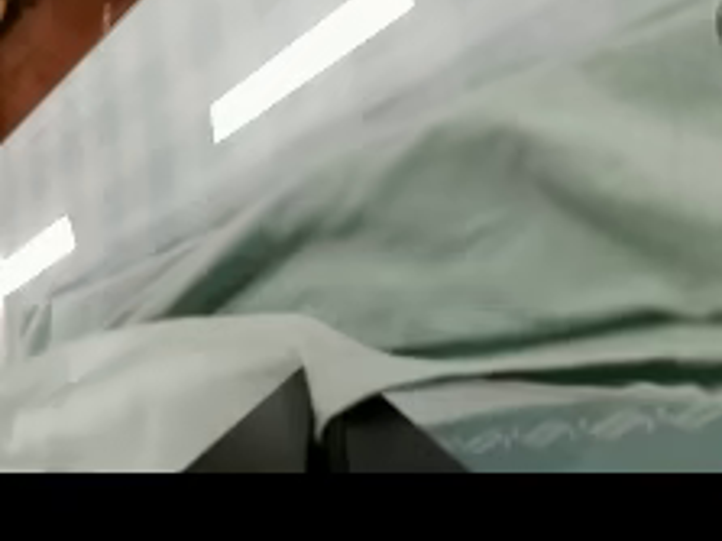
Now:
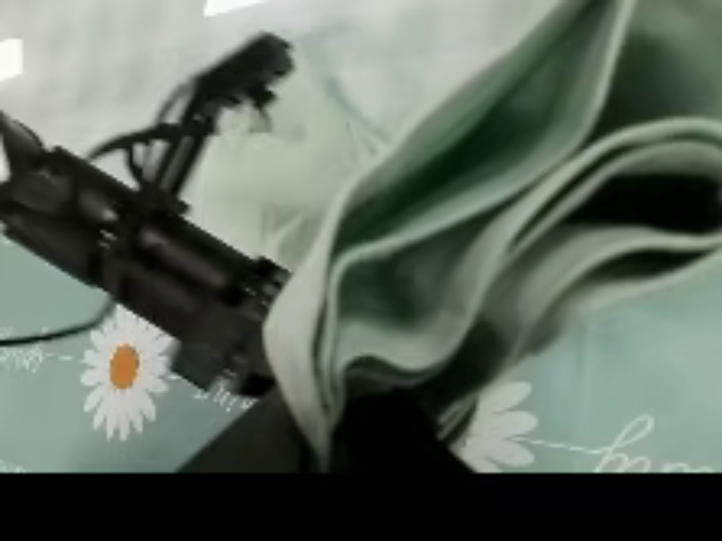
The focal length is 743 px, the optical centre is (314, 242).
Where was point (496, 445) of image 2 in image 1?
out of view
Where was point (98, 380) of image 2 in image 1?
out of view
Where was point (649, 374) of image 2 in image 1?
out of view
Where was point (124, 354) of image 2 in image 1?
out of view
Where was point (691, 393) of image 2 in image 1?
out of view
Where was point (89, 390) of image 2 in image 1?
out of view
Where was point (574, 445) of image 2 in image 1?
out of view
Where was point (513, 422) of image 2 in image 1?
out of view
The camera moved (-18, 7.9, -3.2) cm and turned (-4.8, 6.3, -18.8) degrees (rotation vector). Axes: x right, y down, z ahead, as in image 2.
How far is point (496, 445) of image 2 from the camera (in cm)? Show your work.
In image 1: out of view, so can't triangulate
Depth by eye ≈ 42.4 cm
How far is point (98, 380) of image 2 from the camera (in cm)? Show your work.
In image 1: out of view, so can't triangulate
Depth by eye ≈ 64.4 cm
